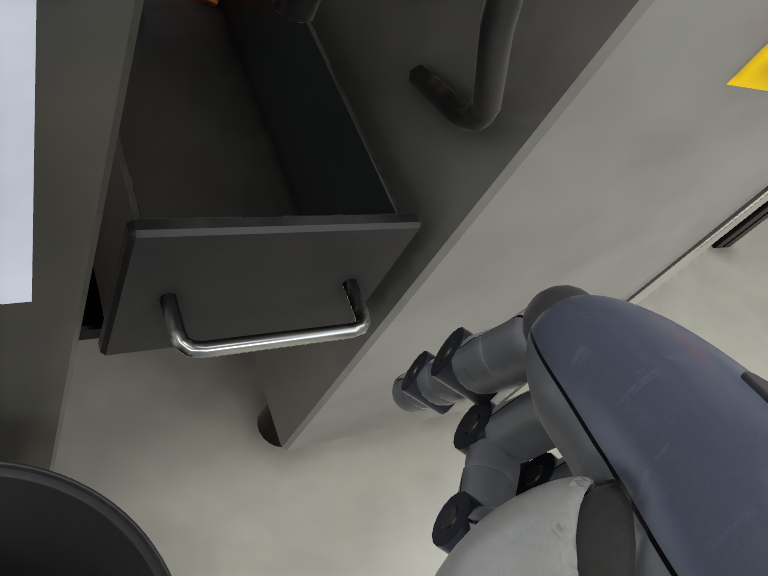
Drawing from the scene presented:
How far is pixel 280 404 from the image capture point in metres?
0.675

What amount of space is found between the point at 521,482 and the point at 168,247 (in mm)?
234

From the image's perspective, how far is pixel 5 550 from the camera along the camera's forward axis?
47.4 cm

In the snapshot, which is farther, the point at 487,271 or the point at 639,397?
the point at 487,271

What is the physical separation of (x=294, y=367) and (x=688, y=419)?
1.859 feet

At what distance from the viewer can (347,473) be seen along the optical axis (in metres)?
0.779

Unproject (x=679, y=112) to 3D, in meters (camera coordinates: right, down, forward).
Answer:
(0.173, -0.102, 0.398)

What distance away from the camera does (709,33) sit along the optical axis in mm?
343

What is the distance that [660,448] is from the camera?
0.091 meters

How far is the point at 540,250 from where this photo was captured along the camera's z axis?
0.493m

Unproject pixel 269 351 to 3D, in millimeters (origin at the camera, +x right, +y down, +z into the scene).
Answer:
(-115, 64, 688)

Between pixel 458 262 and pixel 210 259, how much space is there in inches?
6.66

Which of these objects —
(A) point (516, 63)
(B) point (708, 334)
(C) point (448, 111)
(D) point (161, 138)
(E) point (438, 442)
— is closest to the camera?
(A) point (516, 63)

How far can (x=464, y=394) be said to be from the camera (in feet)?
0.599

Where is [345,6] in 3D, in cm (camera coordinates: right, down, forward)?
(-2.9, -21.3, 51.7)

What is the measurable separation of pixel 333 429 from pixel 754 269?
1.163 meters

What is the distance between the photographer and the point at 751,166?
50.5 cm

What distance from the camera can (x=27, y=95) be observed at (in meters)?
0.234

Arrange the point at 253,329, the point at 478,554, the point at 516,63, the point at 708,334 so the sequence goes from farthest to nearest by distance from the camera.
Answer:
1. the point at 708,334
2. the point at 253,329
3. the point at 516,63
4. the point at 478,554

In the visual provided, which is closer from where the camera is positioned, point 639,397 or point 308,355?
point 639,397

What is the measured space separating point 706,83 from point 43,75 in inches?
13.19

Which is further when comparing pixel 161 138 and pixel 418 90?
pixel 161 138

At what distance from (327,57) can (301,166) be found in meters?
0.087
